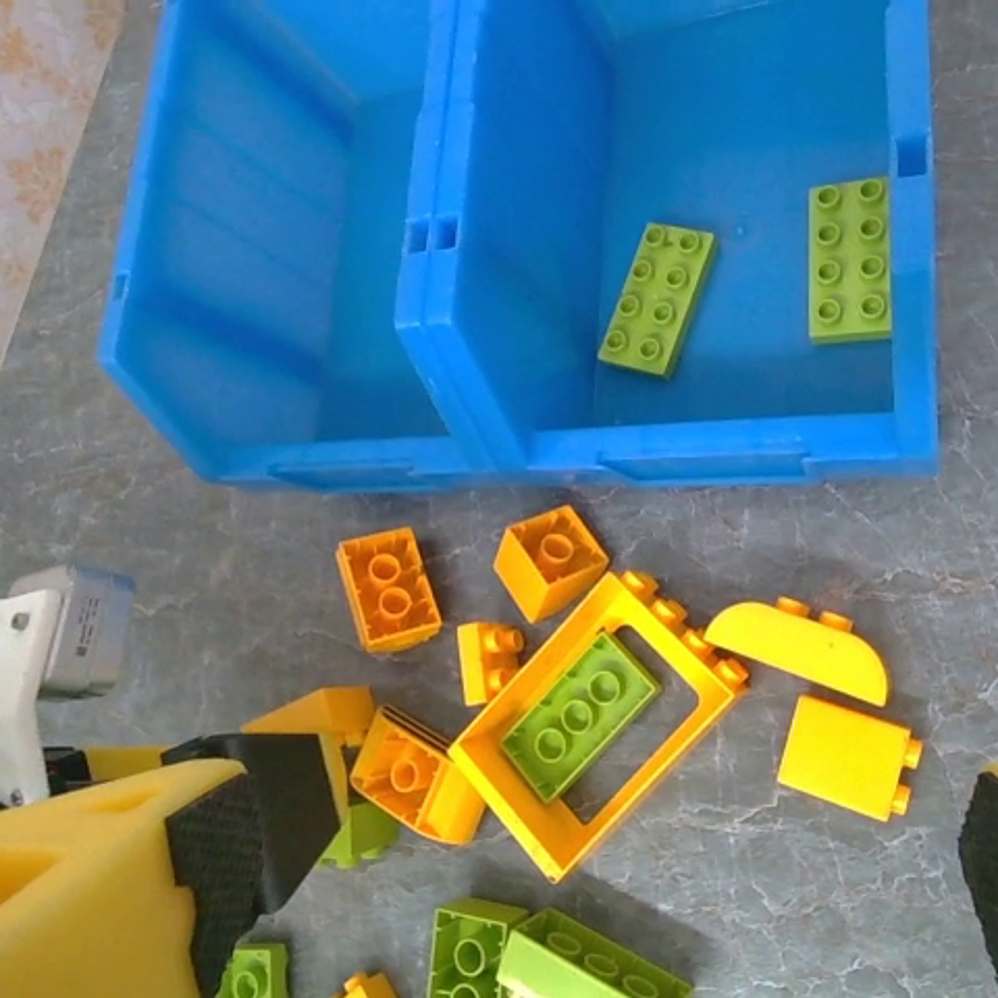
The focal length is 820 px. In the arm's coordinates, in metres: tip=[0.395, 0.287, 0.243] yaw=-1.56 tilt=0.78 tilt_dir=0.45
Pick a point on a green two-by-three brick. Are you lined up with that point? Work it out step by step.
Green two-by-three brick: at (581, 716)
Going straight down, the gripper lands at: (845, 726)
Gap right in the picture ~ -0.102 m
Gap up in the picture ~ 0.002 m
Picture right, in the arm's axes = (cos(yaw), sin(yaw)) = (cos(-1.56), sin(-1.56)) = (0.011, -1.000)
Picture up, in the arm's axes = (-sin(yaw), cos(yaw)) = (1.000, 0.011)
Move = gap right * picture right + gap up * picture up = -0.102 * (0.011, -1.000) + 0.002 * (1.000, 0.011) = (0.001, 0.102) m
Goal = tip + move = (0.395, 0.287) + (0.001, 0.102) = (0.396, 0.389) m
Length of the move = sqrt(0.001**2 + 0.102**2) = 0.102 m
Lined up (within 0.02 m)? 0.102 >= 0.02, so no
